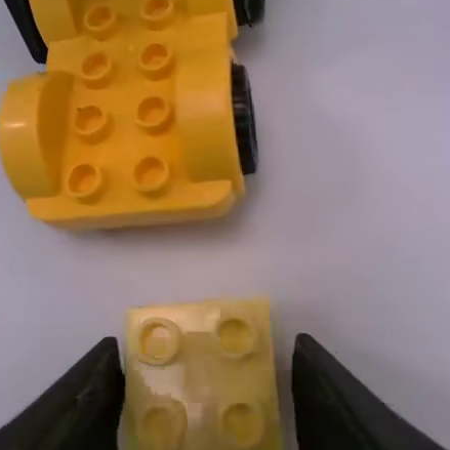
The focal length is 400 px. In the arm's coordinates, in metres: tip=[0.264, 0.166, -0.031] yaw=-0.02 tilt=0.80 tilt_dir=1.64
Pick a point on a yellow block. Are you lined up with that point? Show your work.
Yellow block: pixel (118, 138)
Spot straight below the gripper: (208, 358)
Gap right in the image: about -0.021 m
Gap up in the image: about 0.052 m
Image right, in the arm's axes = (cos(yaw), sin(yaw)) = (cos(-0.02), sin(-0.02)) = (1.000, -0.020)
Image up, in the arm's axes = (-sin(yaw), cos(yaw)) = (0.020, 1.000)
Move = gap right * image right + gap up * image up = -0.021 * (1.000, -0.020) + 0.052 * (0.020, 1.000) = (-0.020, 0.052) m
Target = tip + move = (0.264, 0.166) + (-0.020, 0.052) = (0.244, 0.218) m
Length of the move = sqrt((-0.020)^2 + 0.052^2) = 0.056 m
Lined up (within 0.02 m)? 0.056 >= 0.02, so no
